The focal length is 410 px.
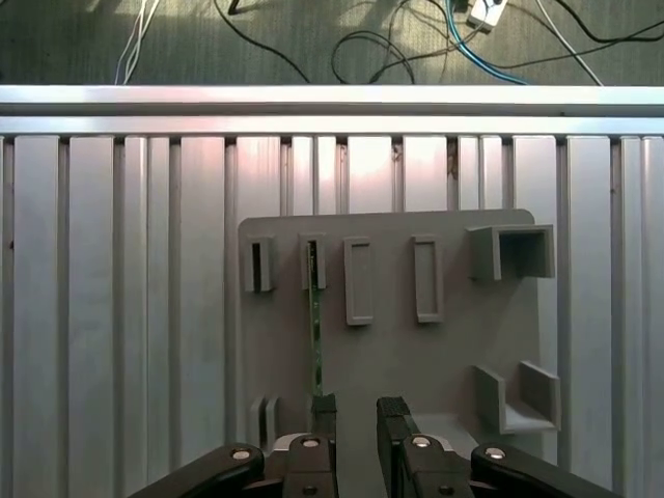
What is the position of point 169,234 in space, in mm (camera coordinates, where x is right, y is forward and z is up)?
(-115, 295, 14)

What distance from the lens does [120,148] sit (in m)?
0.298

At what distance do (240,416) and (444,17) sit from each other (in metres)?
1.225

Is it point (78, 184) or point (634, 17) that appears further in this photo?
point (634, 17)

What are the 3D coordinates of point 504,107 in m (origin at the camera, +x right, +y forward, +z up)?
(0.126, 0.296, 0.107)

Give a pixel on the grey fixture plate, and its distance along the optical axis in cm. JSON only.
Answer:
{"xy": [436, 363], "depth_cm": 28.4}

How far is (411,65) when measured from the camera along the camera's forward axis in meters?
1.144

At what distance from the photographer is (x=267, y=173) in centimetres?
29.4

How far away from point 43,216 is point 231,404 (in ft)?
0.625

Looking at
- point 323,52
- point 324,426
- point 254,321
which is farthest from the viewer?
point 323,52

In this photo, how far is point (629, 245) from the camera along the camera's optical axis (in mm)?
294

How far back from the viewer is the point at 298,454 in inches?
4.12

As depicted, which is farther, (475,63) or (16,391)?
(475,63)

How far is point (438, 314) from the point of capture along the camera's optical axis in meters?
0.273

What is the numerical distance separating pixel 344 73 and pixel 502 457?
117.7 centimetres

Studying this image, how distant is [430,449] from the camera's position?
10.7 cm

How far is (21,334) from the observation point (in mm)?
289

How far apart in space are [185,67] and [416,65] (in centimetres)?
64.5
